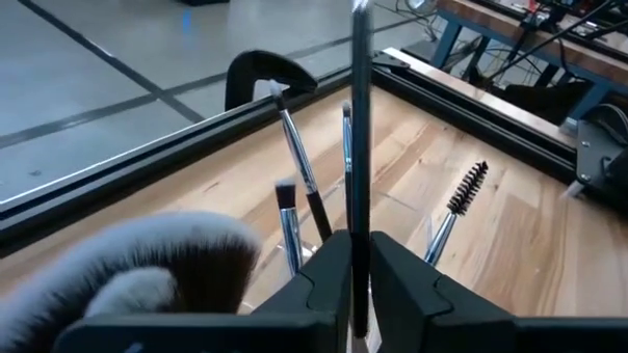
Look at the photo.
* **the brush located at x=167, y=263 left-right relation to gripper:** left
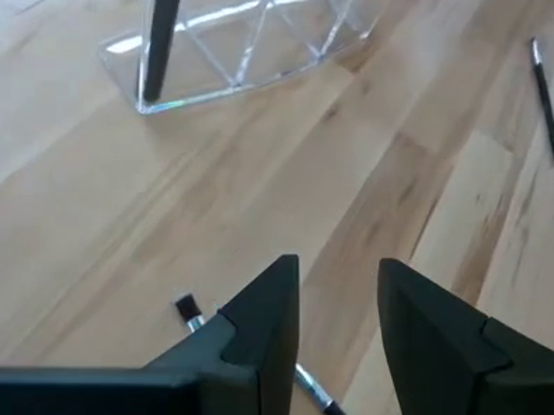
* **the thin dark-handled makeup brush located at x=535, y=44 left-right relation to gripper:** right
